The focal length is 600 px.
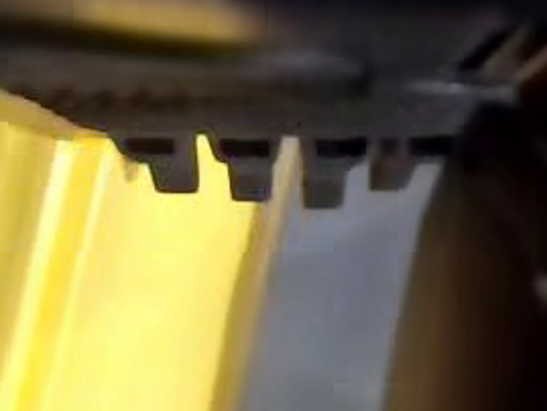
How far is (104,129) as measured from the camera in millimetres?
82

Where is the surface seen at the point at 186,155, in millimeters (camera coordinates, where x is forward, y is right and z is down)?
(110, -16, -9)

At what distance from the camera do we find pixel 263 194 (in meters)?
0.128

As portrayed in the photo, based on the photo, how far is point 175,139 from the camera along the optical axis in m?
0.094

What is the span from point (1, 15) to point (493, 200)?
47 mm

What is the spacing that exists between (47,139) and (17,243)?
2.6cm

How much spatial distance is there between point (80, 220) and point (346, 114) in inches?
4.24

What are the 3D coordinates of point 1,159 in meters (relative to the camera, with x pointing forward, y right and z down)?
(0.144, -0.063, -0.010)

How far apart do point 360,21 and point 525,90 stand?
18mm

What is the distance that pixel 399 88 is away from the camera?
6.3 cm

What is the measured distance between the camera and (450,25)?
0.172 ft

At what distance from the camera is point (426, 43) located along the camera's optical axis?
0.180 ft

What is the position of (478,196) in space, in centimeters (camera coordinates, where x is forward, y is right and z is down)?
(5.8, 2.0, -0.1)

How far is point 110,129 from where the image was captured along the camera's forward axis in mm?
81

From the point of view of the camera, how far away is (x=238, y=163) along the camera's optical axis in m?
0.111

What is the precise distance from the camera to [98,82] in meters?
0.064
